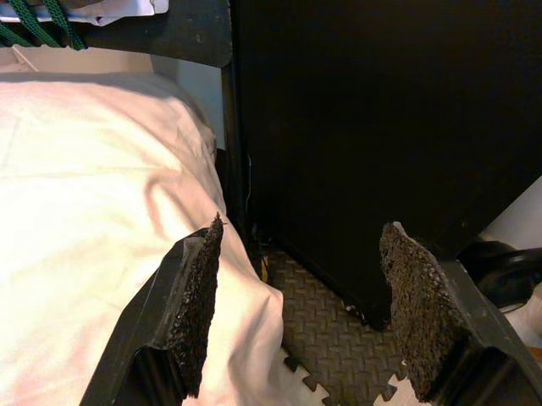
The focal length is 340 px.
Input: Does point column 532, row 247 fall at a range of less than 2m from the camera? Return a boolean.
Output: True
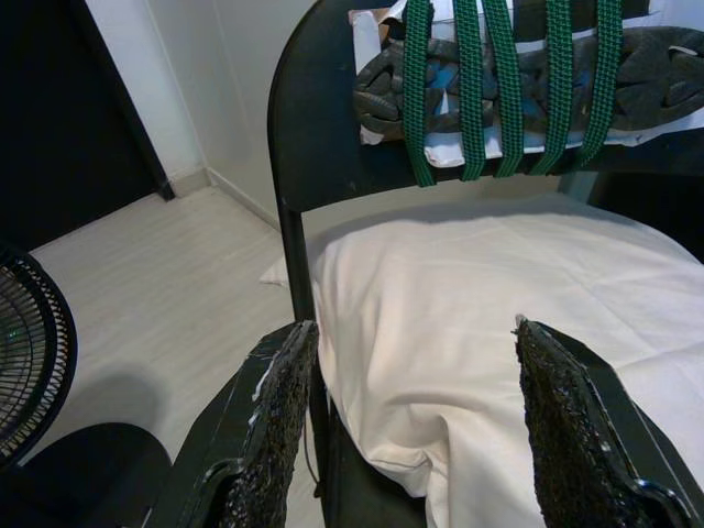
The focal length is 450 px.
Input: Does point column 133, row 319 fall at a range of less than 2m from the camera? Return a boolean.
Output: True
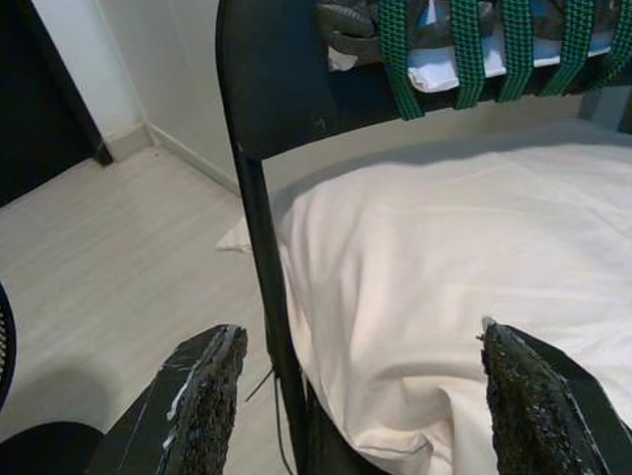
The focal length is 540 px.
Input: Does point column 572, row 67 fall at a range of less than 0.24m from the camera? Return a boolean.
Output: False
